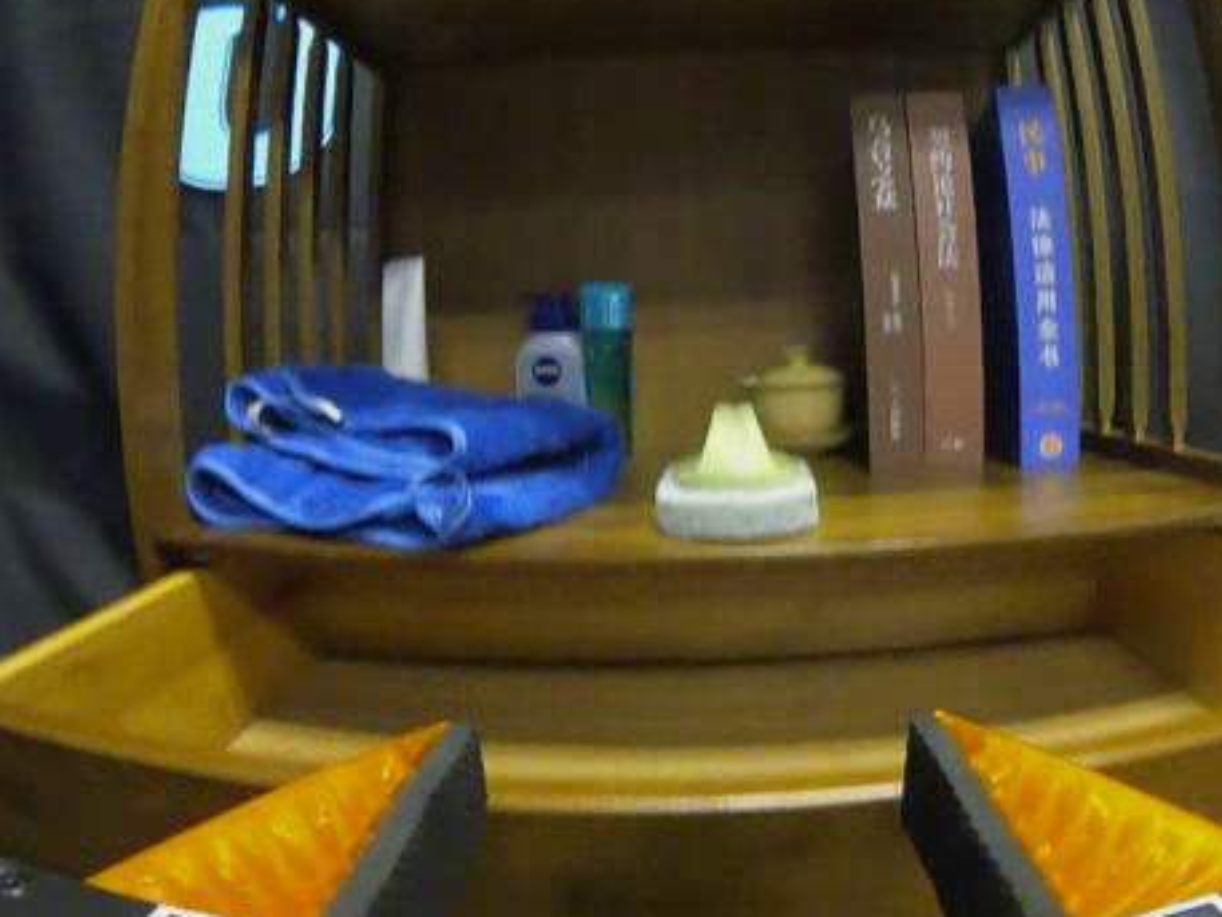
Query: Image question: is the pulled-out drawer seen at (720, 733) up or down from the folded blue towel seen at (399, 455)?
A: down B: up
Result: A
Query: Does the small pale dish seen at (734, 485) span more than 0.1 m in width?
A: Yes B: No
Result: B
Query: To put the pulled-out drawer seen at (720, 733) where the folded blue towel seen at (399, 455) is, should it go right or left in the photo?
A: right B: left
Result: B
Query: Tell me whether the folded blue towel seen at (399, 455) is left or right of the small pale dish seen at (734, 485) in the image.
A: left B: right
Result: A
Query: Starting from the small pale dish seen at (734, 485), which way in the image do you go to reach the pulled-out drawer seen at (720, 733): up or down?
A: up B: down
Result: B
